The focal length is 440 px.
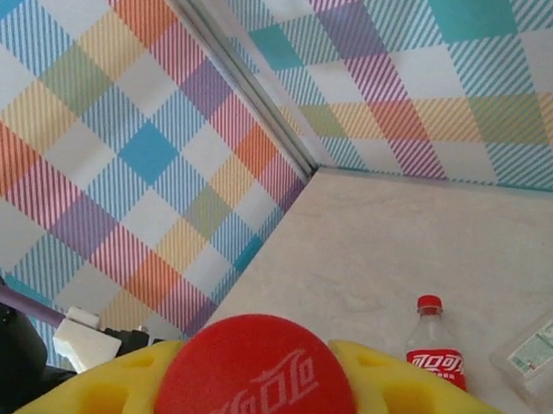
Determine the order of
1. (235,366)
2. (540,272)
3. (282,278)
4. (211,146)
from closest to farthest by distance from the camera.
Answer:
(235,366) < (540,272) < (282,278) < (211,146)

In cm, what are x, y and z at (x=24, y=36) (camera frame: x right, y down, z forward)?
(-38.5, -26.1, 64.1)

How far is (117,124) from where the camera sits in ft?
2.46

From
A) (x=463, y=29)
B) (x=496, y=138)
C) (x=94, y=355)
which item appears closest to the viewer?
(x=94, y=355)

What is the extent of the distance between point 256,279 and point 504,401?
18.51 inches

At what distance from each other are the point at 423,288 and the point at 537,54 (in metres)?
0.33

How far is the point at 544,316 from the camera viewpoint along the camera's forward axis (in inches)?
19.08

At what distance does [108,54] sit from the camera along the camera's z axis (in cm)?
72.4

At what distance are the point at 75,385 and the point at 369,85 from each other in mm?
702

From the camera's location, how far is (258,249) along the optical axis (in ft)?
3.29

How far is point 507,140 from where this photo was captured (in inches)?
25.01

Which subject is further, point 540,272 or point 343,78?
point 343,78

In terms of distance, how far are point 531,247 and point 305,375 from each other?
24.96 inches

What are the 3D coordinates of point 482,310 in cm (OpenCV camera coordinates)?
(26.6, 13.5, 58.4)

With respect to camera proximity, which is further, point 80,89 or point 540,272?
point 80,89

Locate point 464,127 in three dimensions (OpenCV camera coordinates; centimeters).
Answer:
(27.7, -11.8, 66.4)

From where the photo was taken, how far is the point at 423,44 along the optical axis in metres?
0.59

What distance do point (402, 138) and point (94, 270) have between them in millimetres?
588

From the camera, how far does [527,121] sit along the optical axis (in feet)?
1.93

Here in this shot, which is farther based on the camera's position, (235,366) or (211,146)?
(211,146)

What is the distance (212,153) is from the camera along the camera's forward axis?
88.3cm

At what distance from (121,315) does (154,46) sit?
49.8cm

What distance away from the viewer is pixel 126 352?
0.600 ft
